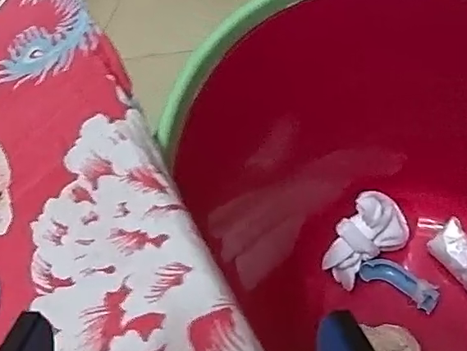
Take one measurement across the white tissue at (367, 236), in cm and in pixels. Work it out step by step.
True span ~ 8.3 cm
Edges: (334, 278), (395, 202)
Span in the image = sqrt((395 - 334)**2 + (278 - 202)**2) = 97 px
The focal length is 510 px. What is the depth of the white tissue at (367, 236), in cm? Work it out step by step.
Depth = focal length * true span / span in the image = 510 * 8.3 / 97 = 43.6 cm
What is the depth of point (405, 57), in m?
0.295
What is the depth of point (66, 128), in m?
0.270
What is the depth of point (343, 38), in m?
0.294
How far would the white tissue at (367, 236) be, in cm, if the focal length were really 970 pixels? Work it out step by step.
Depth = focal length * true span / span in the image = 970 * 8.3 / 97 = 83.0 cm
